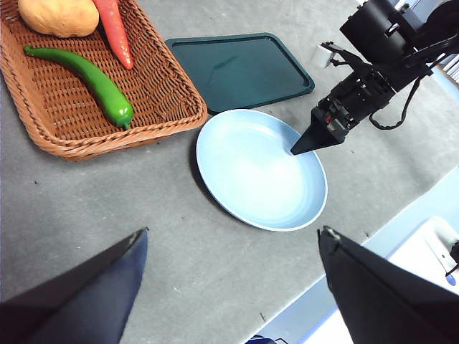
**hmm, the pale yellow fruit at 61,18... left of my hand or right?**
left

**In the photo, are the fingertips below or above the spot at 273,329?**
above

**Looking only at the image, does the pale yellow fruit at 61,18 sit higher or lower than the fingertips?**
higher

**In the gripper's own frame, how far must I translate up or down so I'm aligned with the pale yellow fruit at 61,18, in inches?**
4.3 inches up

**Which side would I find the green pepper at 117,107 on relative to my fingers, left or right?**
left

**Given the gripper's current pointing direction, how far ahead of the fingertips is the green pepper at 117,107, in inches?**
10.5 inches

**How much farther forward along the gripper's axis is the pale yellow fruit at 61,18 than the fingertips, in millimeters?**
330 millimeters

